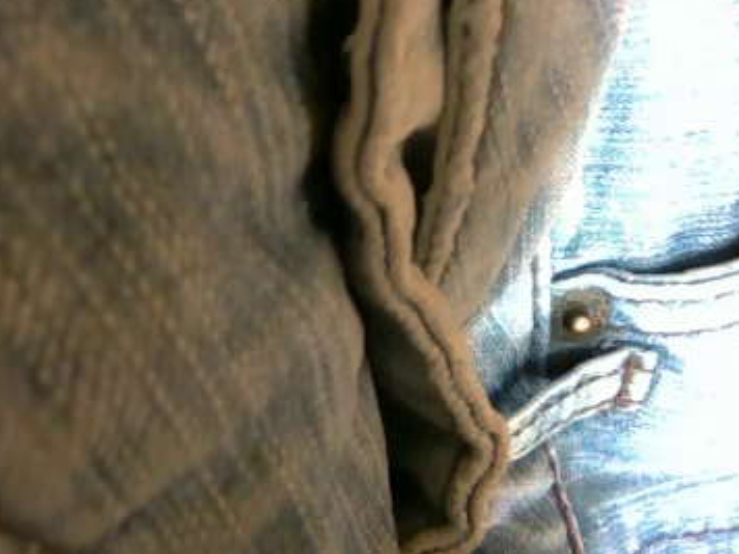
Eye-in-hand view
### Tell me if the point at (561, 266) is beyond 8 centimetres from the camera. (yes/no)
Yes

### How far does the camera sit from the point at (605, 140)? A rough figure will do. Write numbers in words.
Thirteen centimetres

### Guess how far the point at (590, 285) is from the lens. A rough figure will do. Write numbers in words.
Fourteen centimetres

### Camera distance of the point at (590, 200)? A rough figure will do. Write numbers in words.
Thirteen centimetres

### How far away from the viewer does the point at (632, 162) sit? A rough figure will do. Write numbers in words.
Thirteen centimetres

